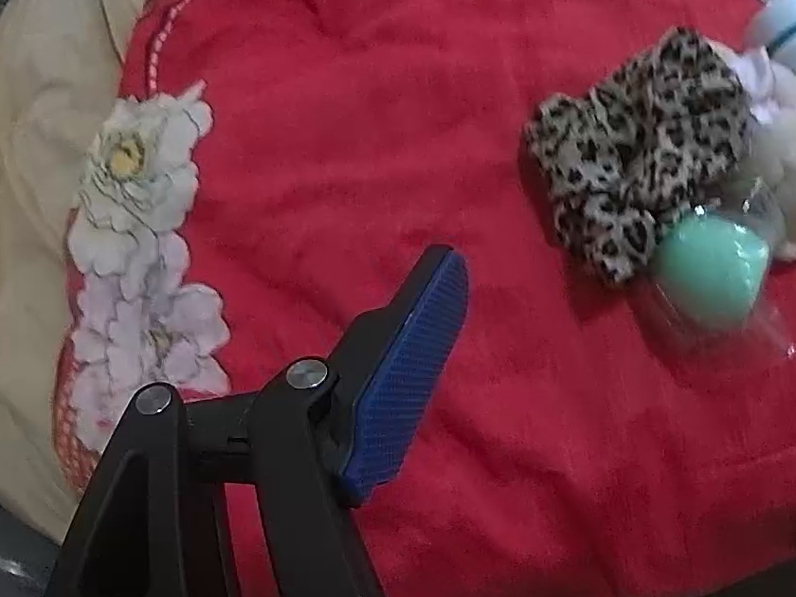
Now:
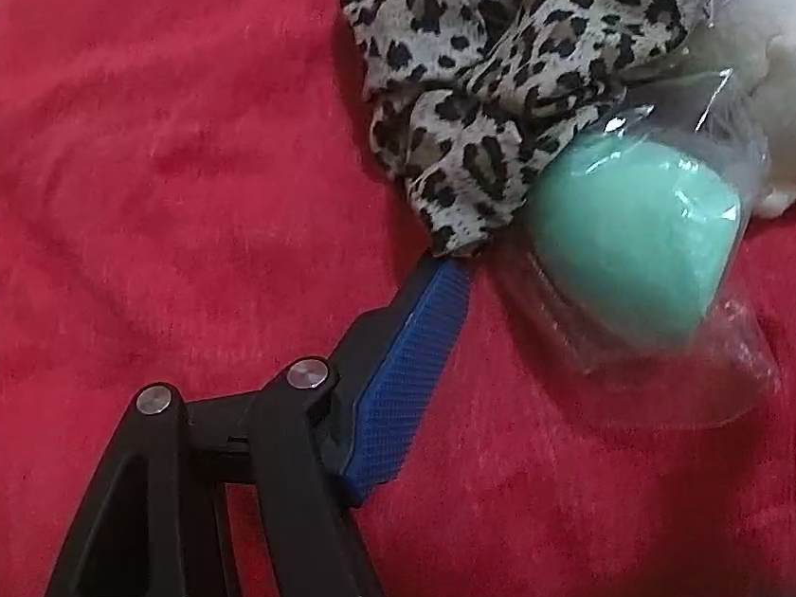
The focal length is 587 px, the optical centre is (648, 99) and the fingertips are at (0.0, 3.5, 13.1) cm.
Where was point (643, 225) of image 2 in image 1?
[718, 262]
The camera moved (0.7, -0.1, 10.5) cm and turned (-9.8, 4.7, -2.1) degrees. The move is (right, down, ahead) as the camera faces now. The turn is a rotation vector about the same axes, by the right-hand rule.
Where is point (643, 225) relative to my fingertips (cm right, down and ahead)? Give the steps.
Same point in image 1: (718, 262)
Lens distortion: too large to triangulate
Depth by eye ≈ 10.7 cm
Right of the camera = (x - centre x) × depth / focal length = (643 - 648) × 10.7 / 587 = -0.1 cm
Down from the camera = (y - centre y) × depth / focal length = (225 - 99) × 10.7 / 587 = 2.3 cm
Offset = (right, down, depth) - fingertips = (-0.1, 2.3, 10.7) - (0.0, 3.5, 13.1) = (-0.1, -1.2, -2.4) cm
If I closed now, would that point be between the fingertips? maybe
